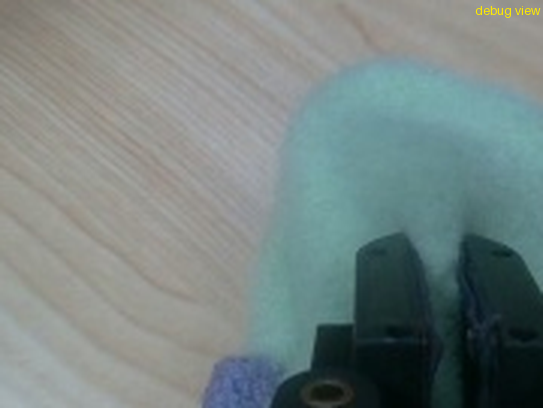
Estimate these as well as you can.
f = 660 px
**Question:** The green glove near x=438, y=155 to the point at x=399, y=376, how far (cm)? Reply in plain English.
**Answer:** Estimated: 7.3 centimeters.

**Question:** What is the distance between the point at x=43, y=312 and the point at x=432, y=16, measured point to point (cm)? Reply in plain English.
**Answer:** 13.4 centimeters or so.

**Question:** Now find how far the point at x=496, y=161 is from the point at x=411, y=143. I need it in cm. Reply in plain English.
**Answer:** ~1.8 centimeters

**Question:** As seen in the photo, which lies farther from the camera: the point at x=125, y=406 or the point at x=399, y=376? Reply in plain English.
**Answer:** The point at x=125, y=406 is further.

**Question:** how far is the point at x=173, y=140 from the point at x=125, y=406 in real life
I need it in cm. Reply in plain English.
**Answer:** ~7.2 centimeters

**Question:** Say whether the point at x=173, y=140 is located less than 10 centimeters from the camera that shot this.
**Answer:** no

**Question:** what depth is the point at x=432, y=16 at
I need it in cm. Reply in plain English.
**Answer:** The depth is 19.5 centimeters.

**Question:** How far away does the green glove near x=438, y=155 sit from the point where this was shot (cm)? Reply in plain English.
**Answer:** I'd say 13.5 centimeters.

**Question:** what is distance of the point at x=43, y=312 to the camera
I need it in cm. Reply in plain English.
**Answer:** The point at x=43, y=312 sits about 16.3 centimeters away.

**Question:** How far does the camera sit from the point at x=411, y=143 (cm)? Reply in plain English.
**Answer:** It's 13.6 centimeters away.

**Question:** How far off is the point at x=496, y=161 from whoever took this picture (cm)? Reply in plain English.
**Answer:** I'd say 13.3 centimeters.

